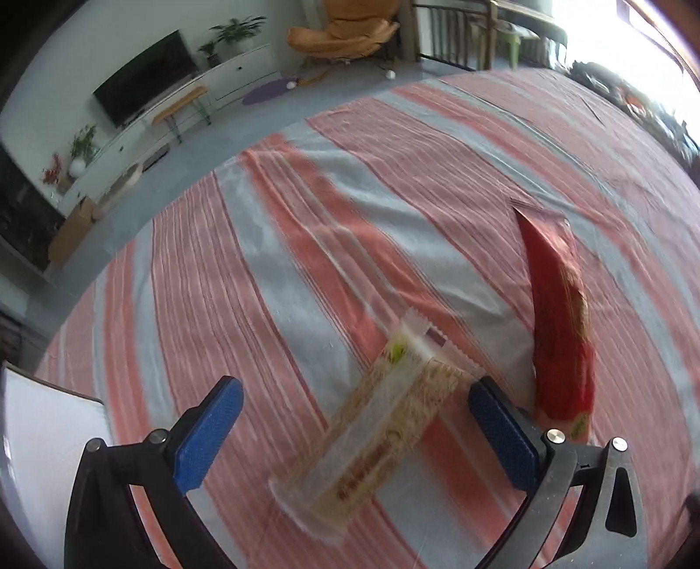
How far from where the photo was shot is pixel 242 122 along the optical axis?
1.375 m

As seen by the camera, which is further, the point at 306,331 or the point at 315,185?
the point at 315,185

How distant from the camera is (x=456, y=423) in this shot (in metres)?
0.108

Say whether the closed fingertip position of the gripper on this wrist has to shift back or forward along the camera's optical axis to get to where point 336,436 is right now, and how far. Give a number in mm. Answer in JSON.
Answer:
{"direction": "back", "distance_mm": 29}

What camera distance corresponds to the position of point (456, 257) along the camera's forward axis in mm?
143

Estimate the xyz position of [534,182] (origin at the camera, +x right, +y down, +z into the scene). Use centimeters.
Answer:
(13.9, -9.2, 15.9)

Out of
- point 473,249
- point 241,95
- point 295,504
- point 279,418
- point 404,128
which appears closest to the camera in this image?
point 295,504

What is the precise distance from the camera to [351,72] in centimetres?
145.2

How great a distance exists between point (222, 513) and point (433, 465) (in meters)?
0.117

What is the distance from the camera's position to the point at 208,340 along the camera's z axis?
0.147 meters

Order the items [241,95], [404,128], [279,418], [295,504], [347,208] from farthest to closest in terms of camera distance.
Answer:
[241,95] → [404,128] → [347,208] → [279,418] → [295,504]

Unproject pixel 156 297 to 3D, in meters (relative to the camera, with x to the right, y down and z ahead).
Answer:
(-0.155, -0.003, 0.171)

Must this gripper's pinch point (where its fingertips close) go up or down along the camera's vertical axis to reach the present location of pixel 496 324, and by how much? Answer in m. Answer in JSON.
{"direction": "up", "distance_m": 0.023}

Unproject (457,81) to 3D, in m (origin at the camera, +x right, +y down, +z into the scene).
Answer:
(0.140, -0.298, 0.253)

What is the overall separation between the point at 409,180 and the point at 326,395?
0.149 meters

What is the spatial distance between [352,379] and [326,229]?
0.306ft

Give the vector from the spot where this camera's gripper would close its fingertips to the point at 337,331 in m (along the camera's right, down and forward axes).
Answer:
(-0.008, -0.019, 0.006)

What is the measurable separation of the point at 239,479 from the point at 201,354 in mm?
77

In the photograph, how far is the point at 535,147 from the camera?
0.177 metres

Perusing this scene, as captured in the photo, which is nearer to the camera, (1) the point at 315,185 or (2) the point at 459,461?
(2) the point at 459,461

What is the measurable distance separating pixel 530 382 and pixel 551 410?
23 mm

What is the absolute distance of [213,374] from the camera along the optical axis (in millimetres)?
137

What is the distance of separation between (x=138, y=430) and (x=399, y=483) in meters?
0.174

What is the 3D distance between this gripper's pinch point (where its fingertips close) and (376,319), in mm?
29

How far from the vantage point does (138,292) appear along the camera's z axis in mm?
178

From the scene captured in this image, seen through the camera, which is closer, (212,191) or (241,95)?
(212,191)

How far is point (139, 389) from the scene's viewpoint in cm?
14.0
